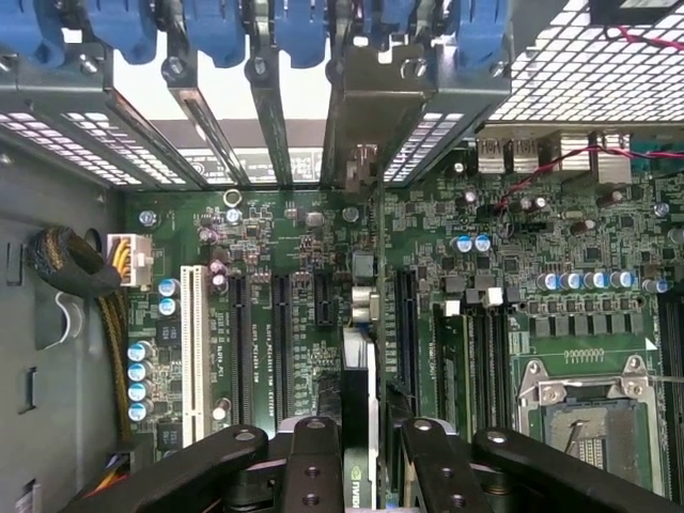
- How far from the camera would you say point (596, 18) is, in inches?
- 3.7 in
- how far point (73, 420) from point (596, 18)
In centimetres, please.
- 21.7 cm
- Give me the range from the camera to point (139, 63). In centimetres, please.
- 10.0 cm
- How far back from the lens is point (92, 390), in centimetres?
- 18.2 cm
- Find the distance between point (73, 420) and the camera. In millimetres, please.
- 168 mm
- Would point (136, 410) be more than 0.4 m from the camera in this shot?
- no
